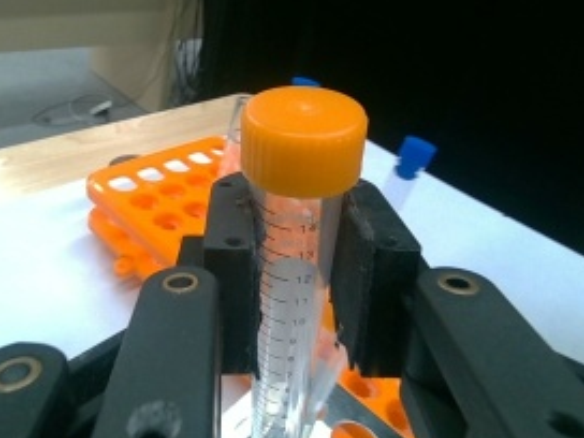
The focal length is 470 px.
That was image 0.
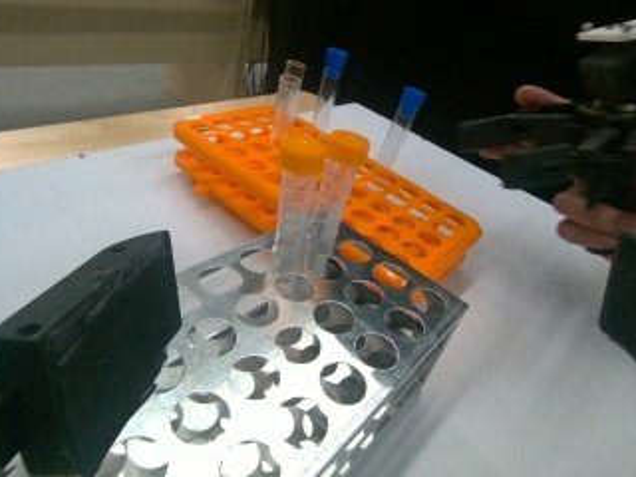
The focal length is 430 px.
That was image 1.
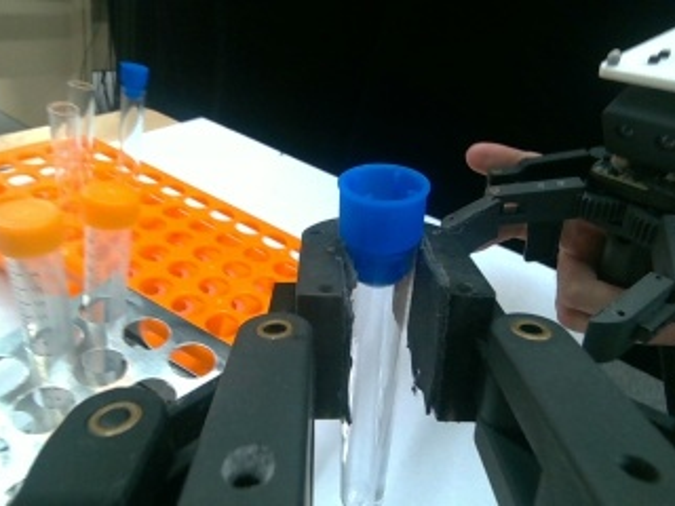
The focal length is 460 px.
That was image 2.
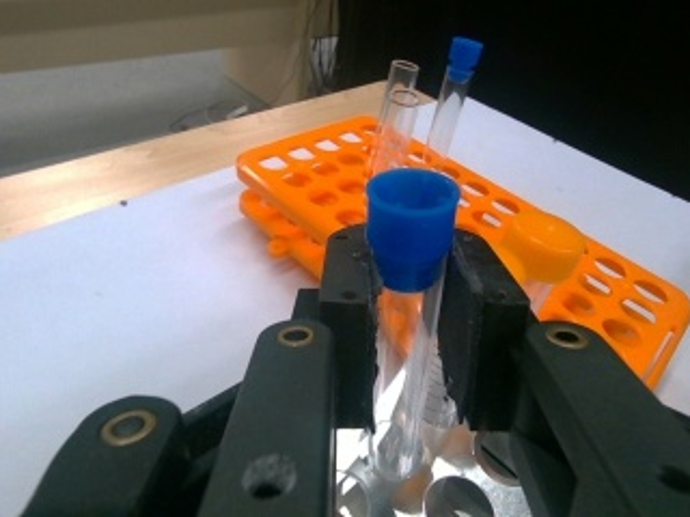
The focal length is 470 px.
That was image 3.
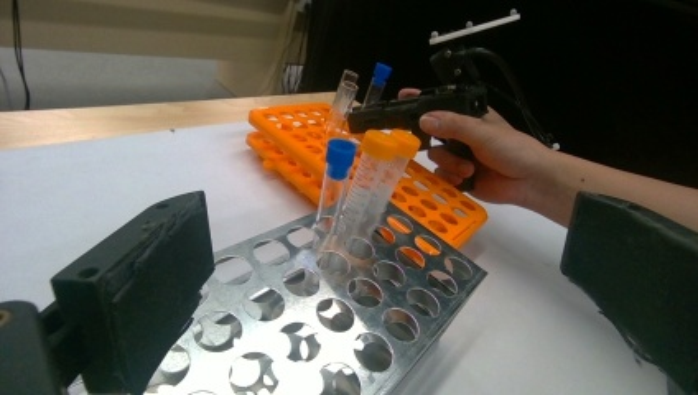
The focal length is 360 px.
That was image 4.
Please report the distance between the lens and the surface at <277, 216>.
32.6 cm
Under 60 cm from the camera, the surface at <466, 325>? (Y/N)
Y
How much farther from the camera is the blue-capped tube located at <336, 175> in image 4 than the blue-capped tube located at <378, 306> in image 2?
10.0 cm
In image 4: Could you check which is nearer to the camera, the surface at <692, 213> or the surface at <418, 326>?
The surface at <418, 326>
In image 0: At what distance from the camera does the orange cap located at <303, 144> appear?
8.1 cm
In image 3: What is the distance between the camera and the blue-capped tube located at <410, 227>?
8.7 cm
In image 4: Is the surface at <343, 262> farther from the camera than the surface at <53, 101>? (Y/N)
N
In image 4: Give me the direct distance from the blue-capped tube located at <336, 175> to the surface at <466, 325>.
18.1 cm
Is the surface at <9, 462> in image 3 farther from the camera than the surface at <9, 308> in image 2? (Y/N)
N
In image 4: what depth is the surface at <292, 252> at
19.0 cm
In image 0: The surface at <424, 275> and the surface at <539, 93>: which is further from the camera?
The surface at <539, 93>
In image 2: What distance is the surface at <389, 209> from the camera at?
8.7 cm
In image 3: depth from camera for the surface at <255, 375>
6.3 cm
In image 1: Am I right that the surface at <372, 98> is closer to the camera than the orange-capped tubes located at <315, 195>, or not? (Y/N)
N
